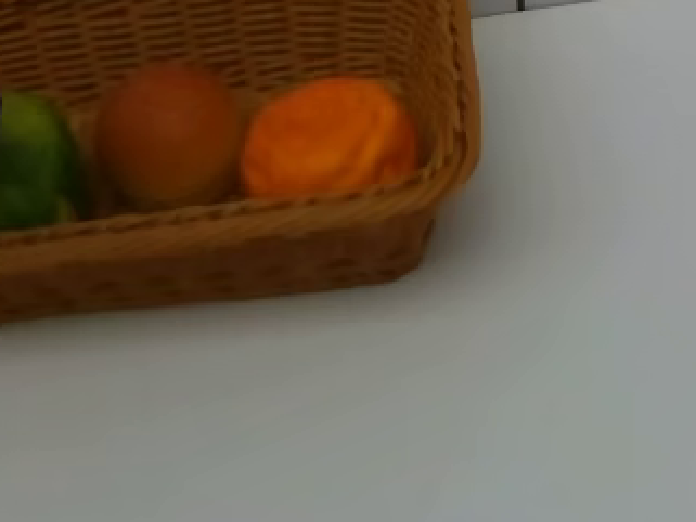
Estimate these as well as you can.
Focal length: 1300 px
how far between the tan basket seen at (x=163, y=263) and the spot at (x=426, y=291) 0.109 m
How far does the spot at (x=92, y=458) sit from the spot at (x=287, y=338)? 0.092 m
the depth at the tan basket seen at (x=163, y=263)? 0.514 m
Determine whether the spot at (x=426, y=291) is positioned at a distance of less than 0.26 m from the camera. Write 1 for yes and 0 for no. 0
I'm wondering how far the spot at (x=434, y=174) is from the spot at (x=460, y=302). 0.064 m
Looking at this photo, what's the depth of the spot at (x=272, y=109)? 0.550 m
How far back from the lens is the spot at (x=287, y=338)? 0.531 m
Tell me the distance from the viewpoint to the spot at (x=462, y=66). 0.542 m
